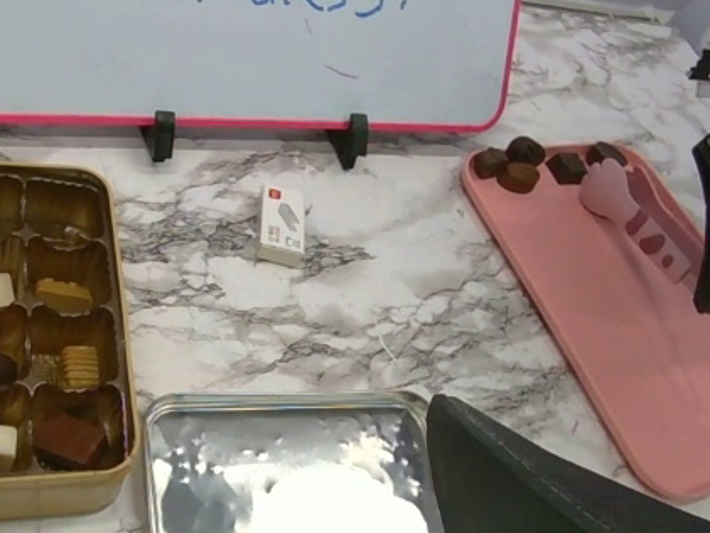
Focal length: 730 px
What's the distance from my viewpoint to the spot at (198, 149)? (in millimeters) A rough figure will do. 522 mm
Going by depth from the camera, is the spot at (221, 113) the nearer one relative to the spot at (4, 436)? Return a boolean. False
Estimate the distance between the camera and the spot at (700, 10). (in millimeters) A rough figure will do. 991 mm
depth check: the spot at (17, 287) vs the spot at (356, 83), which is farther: The spot at (356, 83)
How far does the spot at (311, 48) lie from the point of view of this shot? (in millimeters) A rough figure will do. 532 mm
